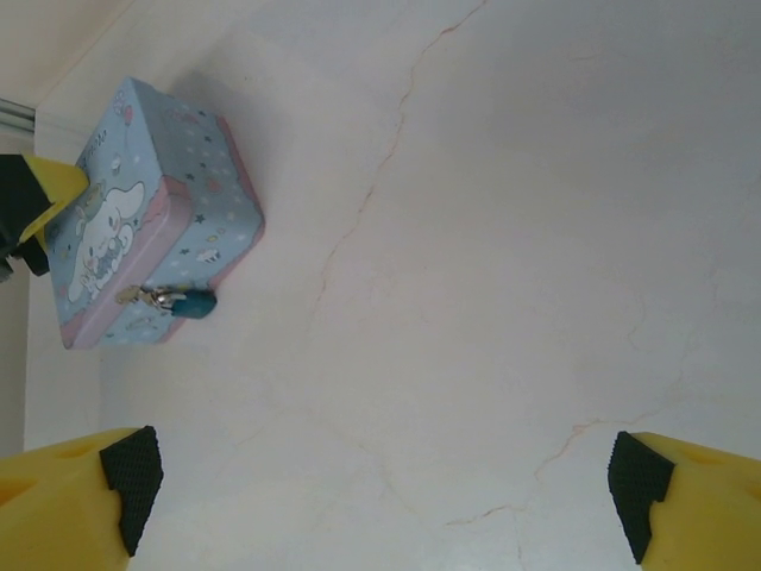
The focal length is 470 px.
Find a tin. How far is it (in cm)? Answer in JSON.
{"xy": [149, 214], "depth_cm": 28.5}
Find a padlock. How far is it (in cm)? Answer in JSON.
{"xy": [197, 305], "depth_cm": 34.4}
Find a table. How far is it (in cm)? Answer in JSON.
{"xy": [500, 238], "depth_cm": 22.5}
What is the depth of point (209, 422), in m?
0.36
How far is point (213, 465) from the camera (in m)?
0.35
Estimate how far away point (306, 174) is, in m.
0.31
